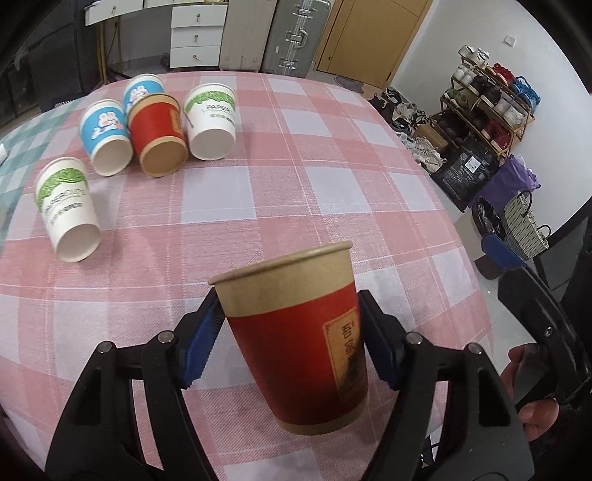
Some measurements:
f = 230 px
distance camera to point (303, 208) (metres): 0.26
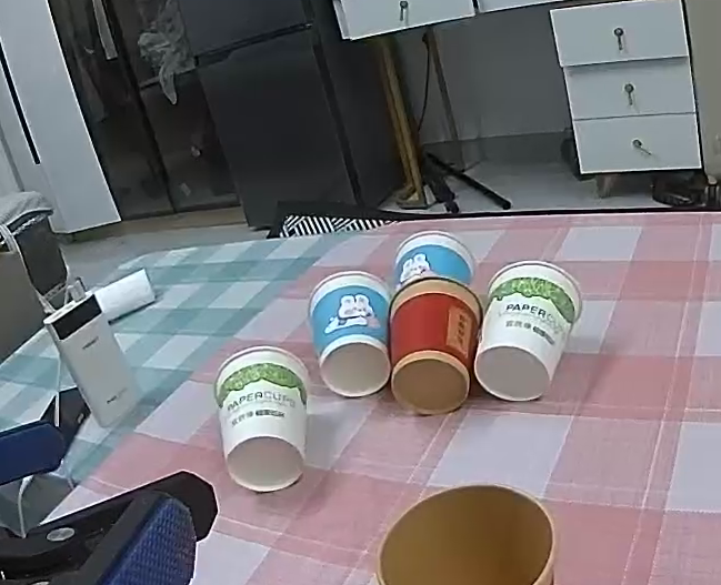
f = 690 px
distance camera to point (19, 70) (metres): 3.49
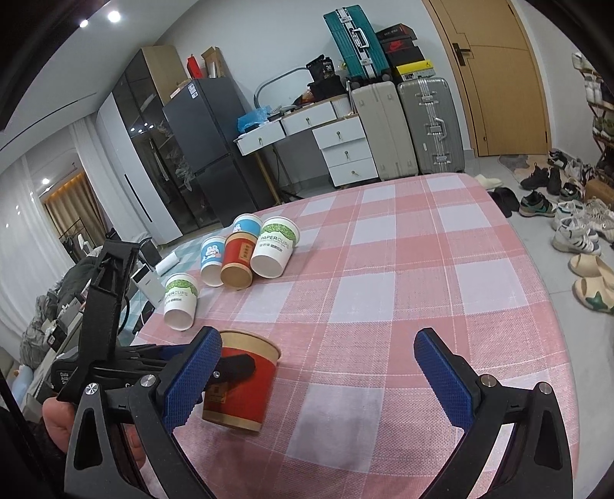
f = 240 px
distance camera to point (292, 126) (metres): 1.74
